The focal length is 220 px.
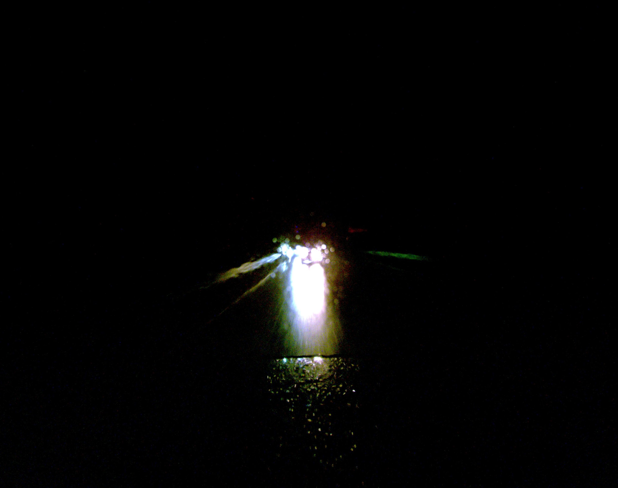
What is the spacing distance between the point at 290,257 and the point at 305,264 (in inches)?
444

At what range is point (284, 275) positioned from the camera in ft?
41.3

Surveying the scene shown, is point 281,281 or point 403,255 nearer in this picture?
point 281,281

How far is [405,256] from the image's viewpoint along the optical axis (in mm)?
14906

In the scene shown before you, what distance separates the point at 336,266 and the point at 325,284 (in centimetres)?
710

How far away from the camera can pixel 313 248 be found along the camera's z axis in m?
22.3

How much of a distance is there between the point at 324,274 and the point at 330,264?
594 cm

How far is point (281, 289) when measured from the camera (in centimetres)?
841

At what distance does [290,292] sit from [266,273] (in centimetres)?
527

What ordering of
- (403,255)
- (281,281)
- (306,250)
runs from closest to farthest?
(281,281) < (403,255) < (306,250)

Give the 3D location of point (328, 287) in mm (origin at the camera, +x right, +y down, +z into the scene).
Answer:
(743, 1614, 8648)

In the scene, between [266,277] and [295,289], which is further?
[266,277]

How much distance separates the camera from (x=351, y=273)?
12.0 meters

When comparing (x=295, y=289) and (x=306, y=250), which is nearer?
(x=295, y=289)

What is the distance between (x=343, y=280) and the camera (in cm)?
1002

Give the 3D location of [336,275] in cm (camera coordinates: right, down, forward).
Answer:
(141, 157, 1154)

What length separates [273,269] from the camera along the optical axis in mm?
15257

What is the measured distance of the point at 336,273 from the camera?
12294 millimetres

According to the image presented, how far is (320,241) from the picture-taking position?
66.9ft

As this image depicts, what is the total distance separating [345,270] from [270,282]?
5463mm

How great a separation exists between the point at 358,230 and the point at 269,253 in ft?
131

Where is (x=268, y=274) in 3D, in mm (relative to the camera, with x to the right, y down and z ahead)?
(-2380, 1614, 12432)

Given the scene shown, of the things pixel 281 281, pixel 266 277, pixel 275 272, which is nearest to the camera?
pixel 281 281
